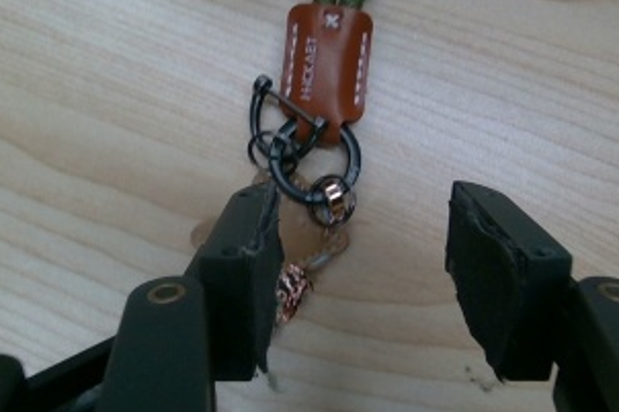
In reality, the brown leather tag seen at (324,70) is 0.9 inches wide.
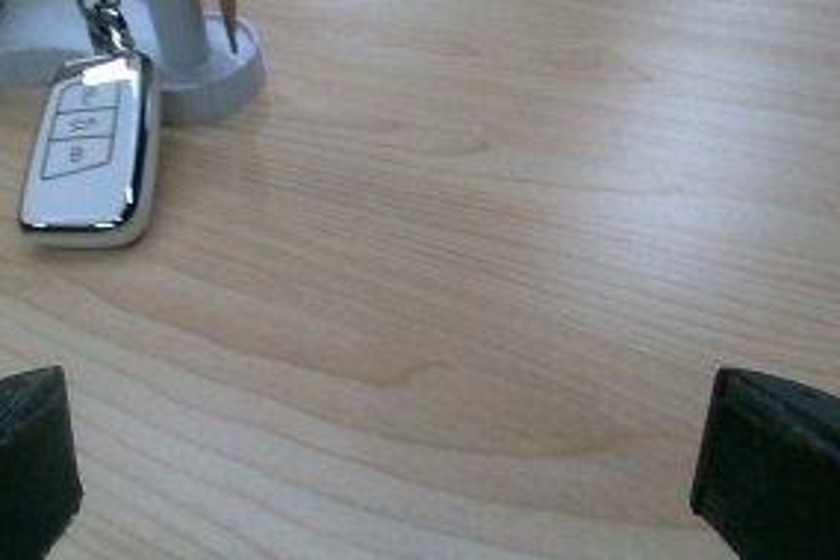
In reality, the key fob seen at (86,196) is 1.6 inches wide.
